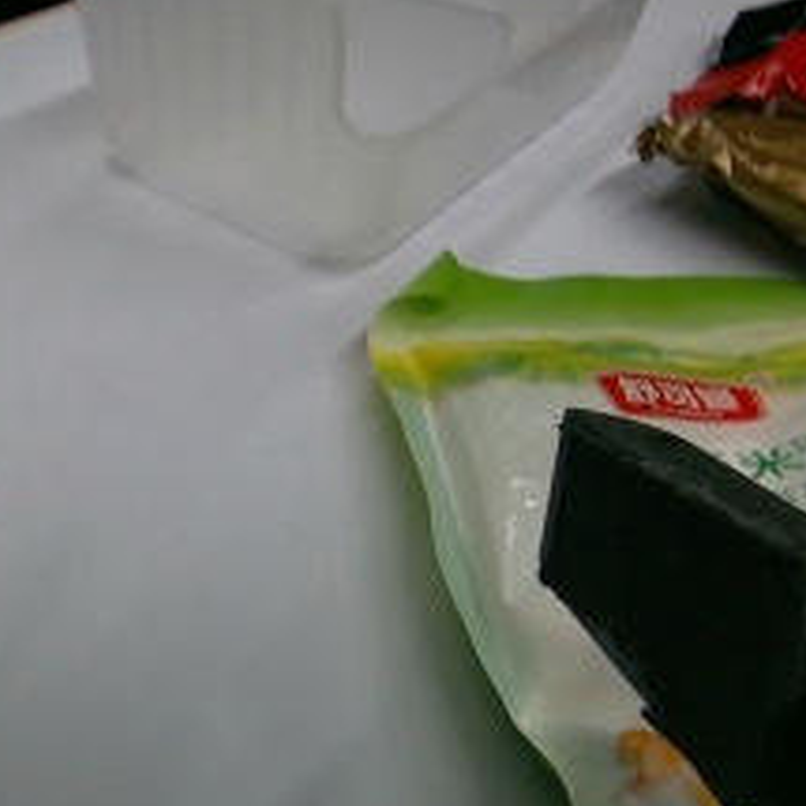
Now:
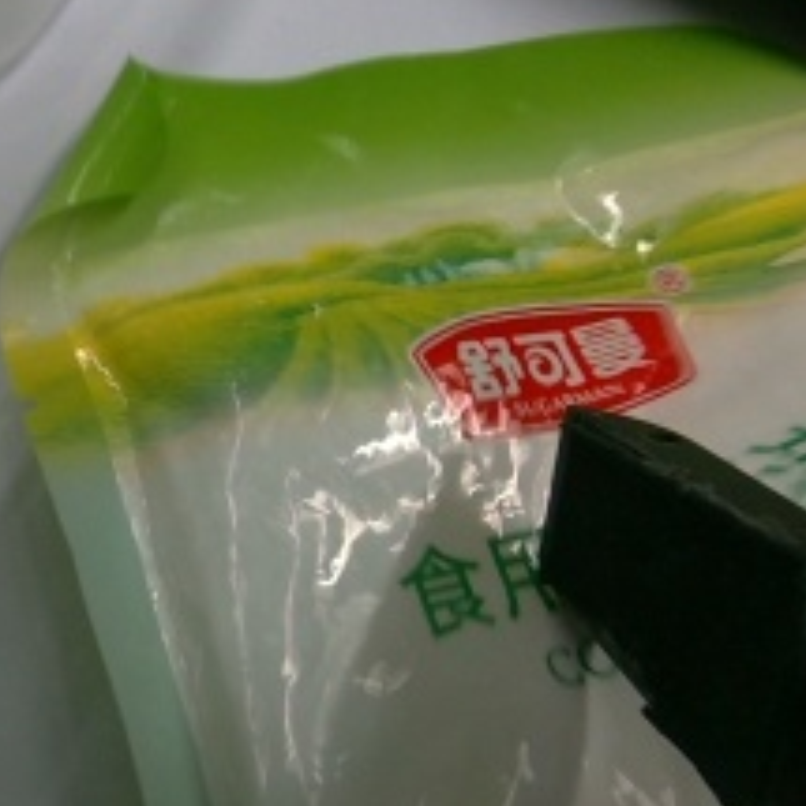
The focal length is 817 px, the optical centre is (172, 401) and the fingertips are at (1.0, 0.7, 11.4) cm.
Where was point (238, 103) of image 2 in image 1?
[505, 279]
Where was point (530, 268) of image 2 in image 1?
[669, 361]
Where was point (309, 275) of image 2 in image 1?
[534, 345]
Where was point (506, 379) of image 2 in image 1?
[648, 397]
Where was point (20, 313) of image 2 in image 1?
[379, 343]
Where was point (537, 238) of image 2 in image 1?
[677, 351]
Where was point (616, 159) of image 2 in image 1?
[735, 326]
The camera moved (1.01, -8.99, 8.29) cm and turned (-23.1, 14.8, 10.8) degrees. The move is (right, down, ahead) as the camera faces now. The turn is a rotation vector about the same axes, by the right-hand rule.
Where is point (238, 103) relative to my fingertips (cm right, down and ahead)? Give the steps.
In image 1: (505, 279)
Lens distortion: small
Without the rotation = (505, 279) rotated by (23.1, -14.8, -10.8) degrees = (247, -128)
Disparity in y = -128 - 103 = -231 px
Pixels from centre = -128 - 401 = -529 px
Depth = (focal length * move down - pixels from centre * move ahead) / disparity = (817 * (-8.99) - (-529) * 8.29) / (-231) = (-7344.83 - (-4385.41)) / (-231) = -2959.42 / (-231) = 12.8 cm
Right of the camera = (x - centre x) * depth / focal length = (238 - 172) * 12.8 / 817 = 1.0 cm
Down from the camera = (y - centre y) * depth / focal length = (103 - 401) * 12.8 / 817 = -4.7 cm
Offset = (right, down, depth) - fingertips = (1.0, -4.7, 12.8) - (1.0, 0.7, 11.4) = (0.0, -5.4, 1.4) cm
Between the fingers? no
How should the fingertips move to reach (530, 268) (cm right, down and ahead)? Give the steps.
In image 1: (669, 361)
Lens distortion: small
Without the rotation = (669, 361) rotated by (23.1, -14.8, -10.8) degrees = (408, -48)
Disparity in y = -48 - 268 = -316 px
Pixels from centre = -48 - 401 = -449 px
Depth = (focal length * move down - pixels from centre * move ahead) / disparity = (817 * (-8.99) - (-449) * 8.29) / (-316) = (-7344.83 - (-3722.21)) / (-316) = -3622.62 / (-316) = 11.5 cm
Right of the camera = (x - centre x) * depth / focal length = (530 - 172) * 11.5 / 817 = 5.0 cm
Down from the camera = (y - centre y) * depth / focal length = (268 - 401) * 11.5 / 817 = -1.9 cm
Offset = (right, down, depth) - fingertips = (5.0, -1.9, 11.5) - (1.0, 0.7, 11.4) = (4.0, -2.6, 0.1) cm
Between the fingers? no
